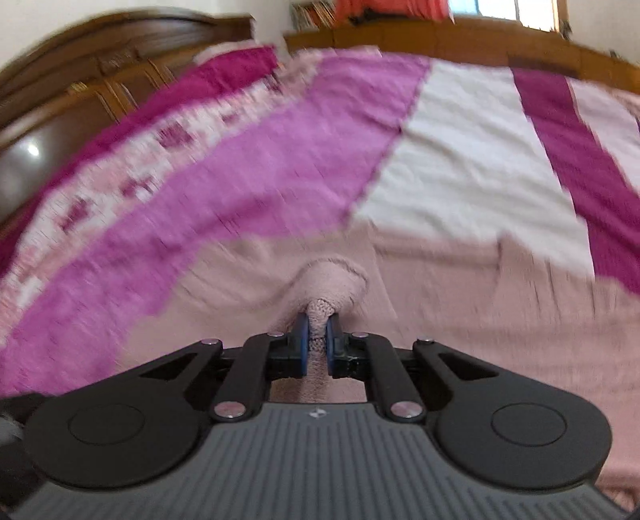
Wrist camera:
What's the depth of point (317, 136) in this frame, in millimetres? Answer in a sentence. Seen from the camera, point (317, 136) lies at a depth of 584 mm.
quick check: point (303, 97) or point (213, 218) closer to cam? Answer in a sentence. Looking at point (303, 97) and point (213, 218), what sits nearer the lens is point (213, 218).
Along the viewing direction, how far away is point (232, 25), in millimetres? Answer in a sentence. In camera coordinates, point (232, 25) has a depth of 1437 mm.
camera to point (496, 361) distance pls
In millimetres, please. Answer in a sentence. The z-distance from the camera to point (496, 361) is 178 mm.
